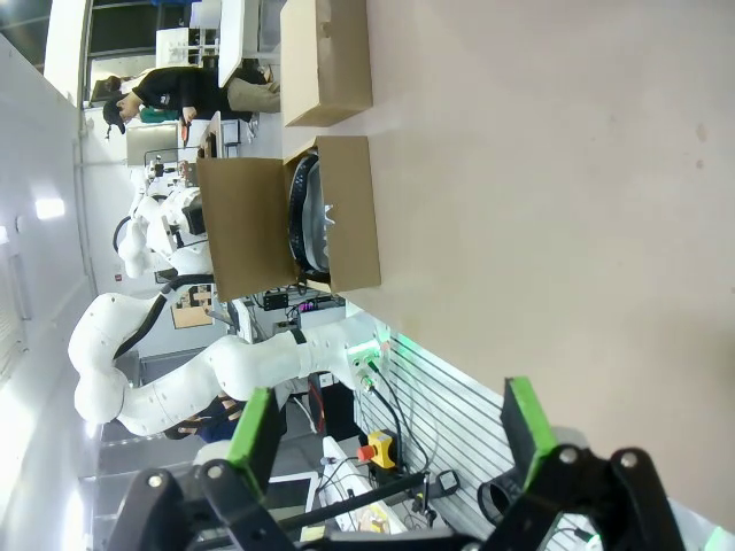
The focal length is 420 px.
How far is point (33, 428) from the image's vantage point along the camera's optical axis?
227.1 cm

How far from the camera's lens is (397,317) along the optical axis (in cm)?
63.5

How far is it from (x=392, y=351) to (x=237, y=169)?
52.3cm

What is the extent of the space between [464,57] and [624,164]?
22.9cm

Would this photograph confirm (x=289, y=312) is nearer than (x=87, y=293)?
Yes

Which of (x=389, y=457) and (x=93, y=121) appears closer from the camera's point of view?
(x=389, y=457)

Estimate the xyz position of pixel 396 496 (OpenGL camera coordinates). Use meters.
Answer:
(0.068, -0.508, -0.896)

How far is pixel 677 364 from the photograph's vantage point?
0.825ft

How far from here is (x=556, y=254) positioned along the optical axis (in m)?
0.352

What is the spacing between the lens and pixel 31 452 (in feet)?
6.955

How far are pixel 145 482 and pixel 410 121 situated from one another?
521 mm

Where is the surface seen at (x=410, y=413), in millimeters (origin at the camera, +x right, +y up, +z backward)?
(97, -299, -910)

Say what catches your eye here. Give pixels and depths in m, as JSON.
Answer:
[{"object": "box", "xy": [350, 211], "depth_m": 0.629}]

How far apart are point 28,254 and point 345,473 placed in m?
3.373

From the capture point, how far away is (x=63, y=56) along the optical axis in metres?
3.500

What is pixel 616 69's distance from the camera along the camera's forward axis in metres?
0.256

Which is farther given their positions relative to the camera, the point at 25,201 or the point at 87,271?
the point at 87,271

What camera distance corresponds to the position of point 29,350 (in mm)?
2496
